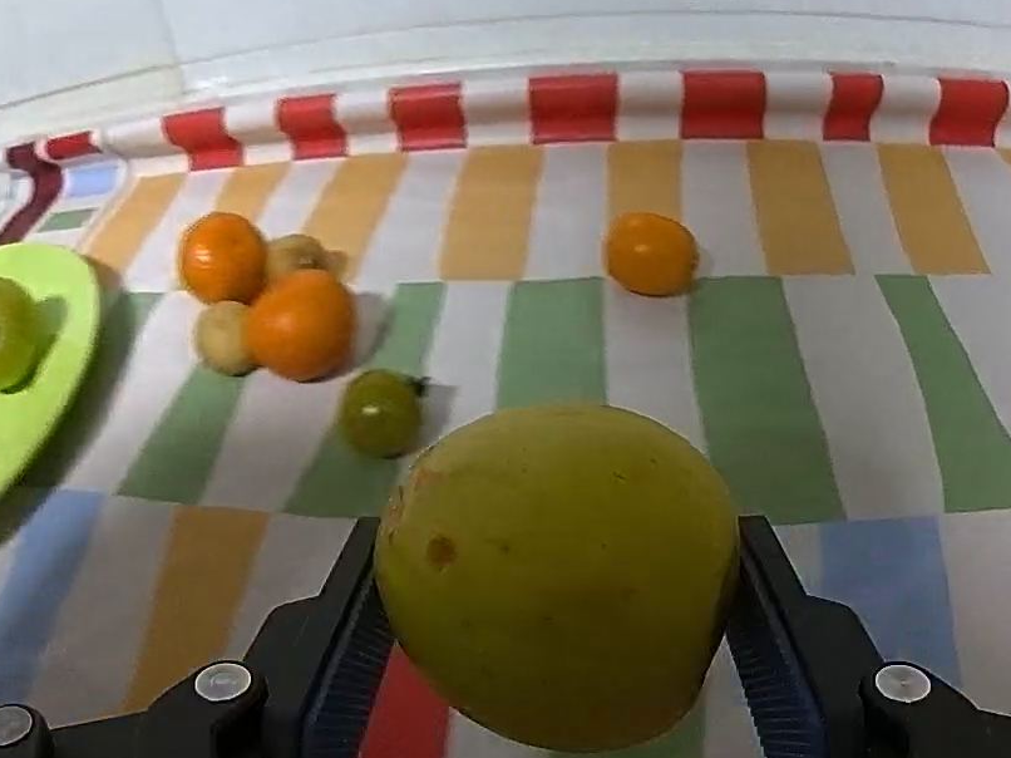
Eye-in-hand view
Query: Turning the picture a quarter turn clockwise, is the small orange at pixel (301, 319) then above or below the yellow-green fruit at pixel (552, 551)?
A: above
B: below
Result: A
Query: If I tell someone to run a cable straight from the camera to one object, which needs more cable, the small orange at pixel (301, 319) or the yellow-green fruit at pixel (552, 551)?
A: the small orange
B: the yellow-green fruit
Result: A
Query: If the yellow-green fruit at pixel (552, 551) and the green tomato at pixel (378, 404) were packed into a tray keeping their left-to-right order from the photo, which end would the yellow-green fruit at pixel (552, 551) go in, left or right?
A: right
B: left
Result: A
